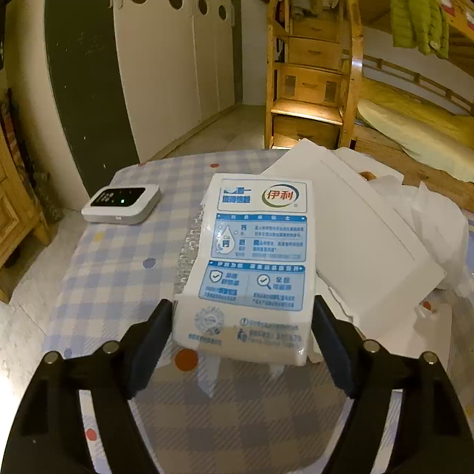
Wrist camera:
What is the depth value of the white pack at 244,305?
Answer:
Approx. 10.6 cm.
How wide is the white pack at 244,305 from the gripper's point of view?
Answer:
Approx. 6.4 cm.
